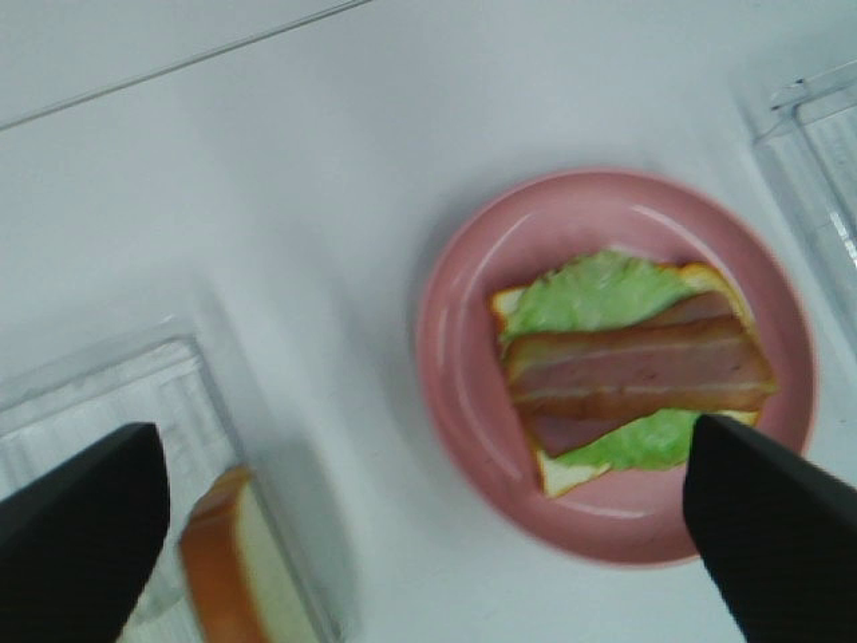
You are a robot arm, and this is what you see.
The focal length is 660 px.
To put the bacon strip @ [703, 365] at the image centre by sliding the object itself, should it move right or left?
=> Left.
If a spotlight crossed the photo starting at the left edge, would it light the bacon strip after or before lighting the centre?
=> After.
